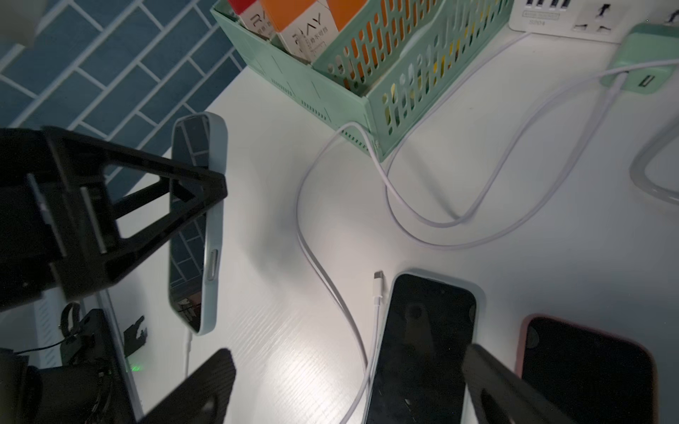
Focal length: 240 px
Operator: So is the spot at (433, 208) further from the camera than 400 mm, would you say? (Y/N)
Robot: N.
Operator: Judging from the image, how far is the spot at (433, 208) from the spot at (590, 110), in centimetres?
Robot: Best guess: 17.5 cm.
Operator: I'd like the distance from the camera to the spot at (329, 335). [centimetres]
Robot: 23.8 cm, roughly.
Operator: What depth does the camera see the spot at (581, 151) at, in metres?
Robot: 0.222 m.
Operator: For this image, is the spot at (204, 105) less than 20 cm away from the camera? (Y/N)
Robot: N.
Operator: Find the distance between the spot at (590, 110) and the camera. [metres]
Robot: Estimated at 0.234 m.
